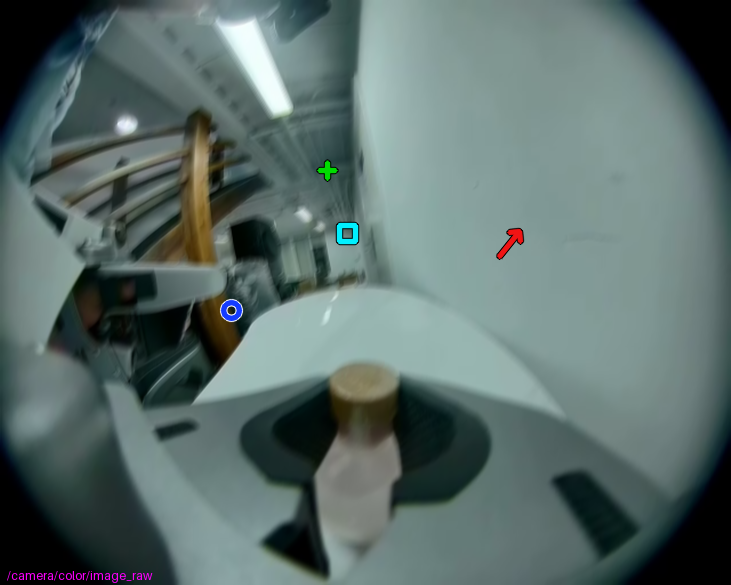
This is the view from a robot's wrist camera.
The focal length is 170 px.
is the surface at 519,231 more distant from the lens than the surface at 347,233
no
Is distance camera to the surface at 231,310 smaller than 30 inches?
no
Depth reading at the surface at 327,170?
73.0 inches
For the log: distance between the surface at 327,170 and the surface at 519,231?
91.1 inches
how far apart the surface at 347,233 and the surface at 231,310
128.0 inches
